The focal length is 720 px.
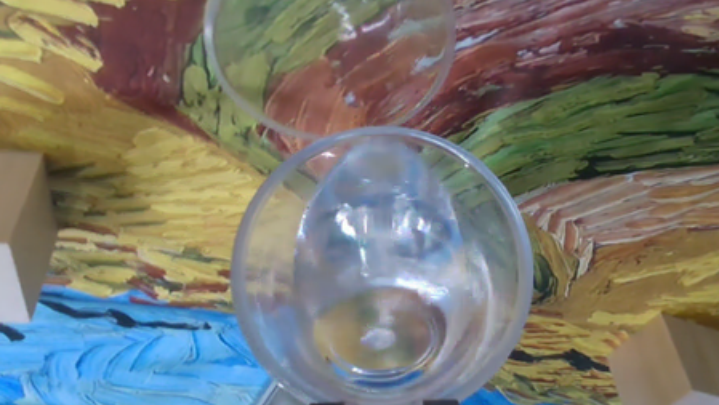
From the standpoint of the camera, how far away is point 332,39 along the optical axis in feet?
1.055

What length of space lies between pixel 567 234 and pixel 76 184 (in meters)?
0.272

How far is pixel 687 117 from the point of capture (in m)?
0.364

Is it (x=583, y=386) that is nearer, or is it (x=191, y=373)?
(x=191, y=373)

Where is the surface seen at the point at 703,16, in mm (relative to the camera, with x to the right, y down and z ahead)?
(156, -84, 322)

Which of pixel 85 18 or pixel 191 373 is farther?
pixel 191 373

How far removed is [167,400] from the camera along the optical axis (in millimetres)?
531

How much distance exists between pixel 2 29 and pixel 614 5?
0.262 m

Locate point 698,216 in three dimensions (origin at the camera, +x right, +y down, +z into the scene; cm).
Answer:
(20.0, 0.8, 41.7)

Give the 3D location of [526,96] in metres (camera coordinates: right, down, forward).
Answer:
(0.081, -0.052, 0.350)

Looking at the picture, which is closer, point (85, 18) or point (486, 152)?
point (85, 18)

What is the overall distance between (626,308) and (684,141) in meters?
0.146

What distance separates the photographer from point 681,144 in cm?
37.7

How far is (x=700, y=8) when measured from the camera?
31.9 centimetres

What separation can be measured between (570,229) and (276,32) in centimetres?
21.0

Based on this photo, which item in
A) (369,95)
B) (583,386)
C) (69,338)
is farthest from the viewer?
(583,386)

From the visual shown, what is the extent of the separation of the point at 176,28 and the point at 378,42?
0.087 m

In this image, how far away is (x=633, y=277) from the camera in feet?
1.494

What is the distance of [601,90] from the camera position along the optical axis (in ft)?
1.143

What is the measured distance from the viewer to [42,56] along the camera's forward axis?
323 mm

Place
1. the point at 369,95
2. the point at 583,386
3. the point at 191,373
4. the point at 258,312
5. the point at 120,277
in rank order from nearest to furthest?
the point at 258,312, the point at 369,95, the point at 120,277, the point at 191,373, the point at 583,386

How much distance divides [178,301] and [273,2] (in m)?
0.208

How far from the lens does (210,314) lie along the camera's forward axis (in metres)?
0.461
